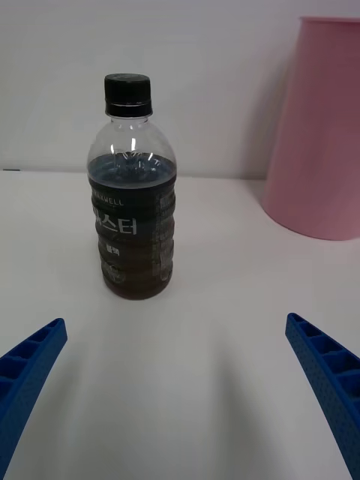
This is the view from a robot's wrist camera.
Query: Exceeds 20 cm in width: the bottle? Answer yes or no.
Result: No.
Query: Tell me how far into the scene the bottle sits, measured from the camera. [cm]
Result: 20.5 cm.
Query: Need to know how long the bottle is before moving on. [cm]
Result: 18.4 cm.
